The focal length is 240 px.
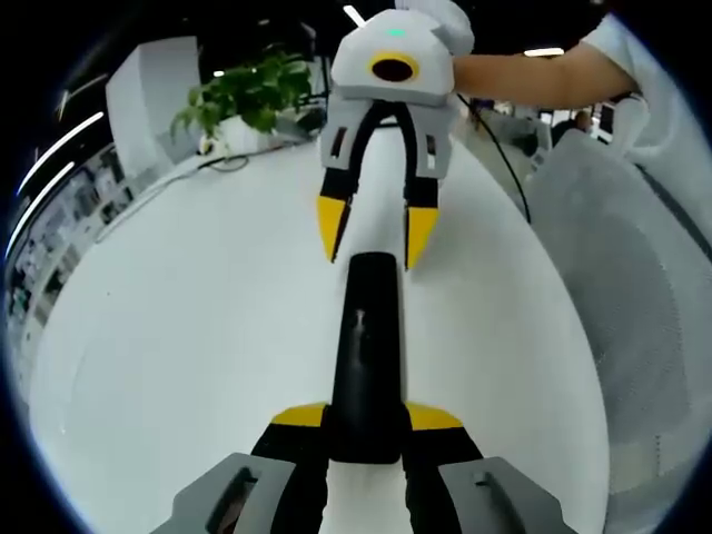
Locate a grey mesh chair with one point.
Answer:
(634, 279)

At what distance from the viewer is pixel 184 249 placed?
0.794 feet

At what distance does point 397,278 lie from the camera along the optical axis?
0.634 ft

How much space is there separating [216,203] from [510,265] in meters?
0.436

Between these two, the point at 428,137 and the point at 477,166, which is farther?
the point at 477,166

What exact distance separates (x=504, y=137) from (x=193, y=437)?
10.219 ft

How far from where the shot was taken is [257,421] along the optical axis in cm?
11.8

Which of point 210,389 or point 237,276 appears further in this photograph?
point 237,276

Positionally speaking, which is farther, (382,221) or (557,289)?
(382,221)

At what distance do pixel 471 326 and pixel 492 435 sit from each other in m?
0.080

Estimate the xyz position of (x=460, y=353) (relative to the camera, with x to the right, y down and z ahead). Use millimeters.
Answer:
(61, 45, 147)

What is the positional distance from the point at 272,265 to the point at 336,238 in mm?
80

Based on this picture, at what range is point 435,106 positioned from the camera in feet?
0.416

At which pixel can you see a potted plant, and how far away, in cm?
(250, 100), 38.2 cm

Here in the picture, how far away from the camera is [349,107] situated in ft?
0.440

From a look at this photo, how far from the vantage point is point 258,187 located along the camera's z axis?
13.61 inches

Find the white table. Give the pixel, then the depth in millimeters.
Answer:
(189, 324), 166 millimeters

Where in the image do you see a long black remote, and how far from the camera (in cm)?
(365, 346), 13.5 cm

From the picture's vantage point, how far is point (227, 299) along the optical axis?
0.184 m

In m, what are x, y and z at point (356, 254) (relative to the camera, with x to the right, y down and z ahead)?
(-0.010, -0.026, 0.197)

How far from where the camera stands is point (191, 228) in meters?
0.277

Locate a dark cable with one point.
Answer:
(223, 165)
